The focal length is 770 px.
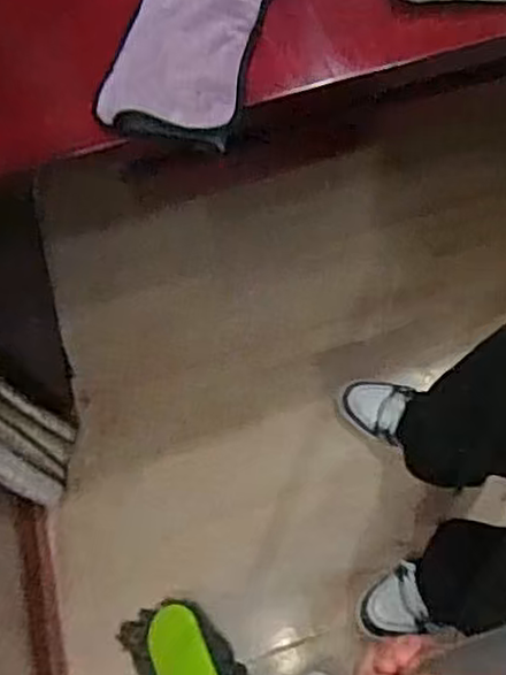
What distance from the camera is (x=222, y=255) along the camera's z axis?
1484mm

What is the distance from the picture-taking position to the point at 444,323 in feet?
4.783

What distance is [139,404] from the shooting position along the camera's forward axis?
1.485 meters

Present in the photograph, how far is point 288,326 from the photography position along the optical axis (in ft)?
4.761

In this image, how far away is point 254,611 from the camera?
1.299m

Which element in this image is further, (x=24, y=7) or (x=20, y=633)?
(x=20, y=633)

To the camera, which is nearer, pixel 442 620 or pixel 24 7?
pixel 24 7

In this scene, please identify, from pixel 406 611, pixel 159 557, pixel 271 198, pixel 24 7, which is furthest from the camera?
pixel 271 198

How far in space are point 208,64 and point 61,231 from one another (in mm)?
751

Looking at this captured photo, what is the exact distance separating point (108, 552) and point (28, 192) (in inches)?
24.54

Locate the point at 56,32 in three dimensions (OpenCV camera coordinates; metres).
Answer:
(-0.274, -0.431, 1.074)

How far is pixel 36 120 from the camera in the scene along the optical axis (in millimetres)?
1185

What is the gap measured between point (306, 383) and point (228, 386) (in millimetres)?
141

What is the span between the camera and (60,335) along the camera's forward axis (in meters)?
1.431

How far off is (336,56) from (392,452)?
733mm

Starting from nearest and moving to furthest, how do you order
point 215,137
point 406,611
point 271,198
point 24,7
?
point 215,137, point 24,7, point 406,611, point 271,198

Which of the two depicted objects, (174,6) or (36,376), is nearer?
(174,6)

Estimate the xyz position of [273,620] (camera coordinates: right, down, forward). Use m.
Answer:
(0.040, 0.431, 1.289)

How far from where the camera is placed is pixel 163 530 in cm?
135.4

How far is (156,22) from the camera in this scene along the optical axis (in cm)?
77.9

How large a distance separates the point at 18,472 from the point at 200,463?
1.055 feet

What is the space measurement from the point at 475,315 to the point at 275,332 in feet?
1.268

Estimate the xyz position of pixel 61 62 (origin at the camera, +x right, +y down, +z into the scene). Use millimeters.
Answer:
(-276, -402, 1113)
